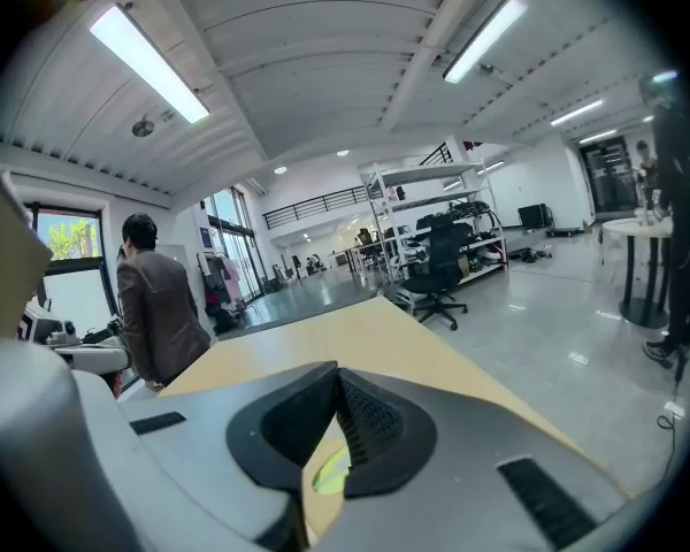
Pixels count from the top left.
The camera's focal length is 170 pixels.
Input: So how much further back is the spot at (485, 153) than the spot at (458, 245), then in feet? No need to be exact. Digits only.
Output: 6
Input: So how much further back is the spot at (271, 150) than the spot at (488, 392), then in feet? No need to be exact. Digits only.
Output: 6
Input: So how much further back is the spot at (251, 260) than the spot at (431, 297), then in feet? No need to be exact. Digits only.
Output: 9
